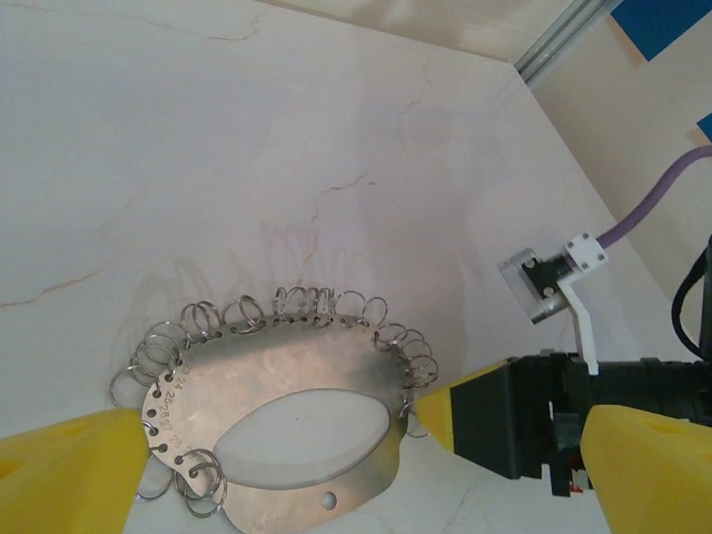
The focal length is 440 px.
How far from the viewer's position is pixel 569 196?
56.7 cm

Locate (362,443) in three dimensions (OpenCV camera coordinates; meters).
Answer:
(0.003, 0.108, 0.266)

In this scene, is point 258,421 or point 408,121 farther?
point 408,121

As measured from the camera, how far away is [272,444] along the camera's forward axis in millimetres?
240

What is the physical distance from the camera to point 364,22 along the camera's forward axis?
1.732ft

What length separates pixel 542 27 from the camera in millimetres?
670

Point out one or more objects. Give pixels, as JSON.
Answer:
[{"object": "keyring", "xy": [278, 367]}]

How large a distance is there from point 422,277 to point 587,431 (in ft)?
0.884

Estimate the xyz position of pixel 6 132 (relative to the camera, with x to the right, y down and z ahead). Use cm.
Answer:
(-20.3, -7.7, 25.0)

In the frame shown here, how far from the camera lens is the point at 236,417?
0.779ft

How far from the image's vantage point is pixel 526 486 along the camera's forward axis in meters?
0.310

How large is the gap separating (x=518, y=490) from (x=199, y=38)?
0.433 metres

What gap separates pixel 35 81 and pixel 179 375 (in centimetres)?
21.1

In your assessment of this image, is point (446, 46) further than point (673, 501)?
Yes

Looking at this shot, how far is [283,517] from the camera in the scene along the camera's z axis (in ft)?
0.735

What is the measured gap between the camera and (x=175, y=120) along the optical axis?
0.313 m

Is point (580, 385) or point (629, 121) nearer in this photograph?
point (580, 385)

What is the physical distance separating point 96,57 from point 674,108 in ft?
2.236
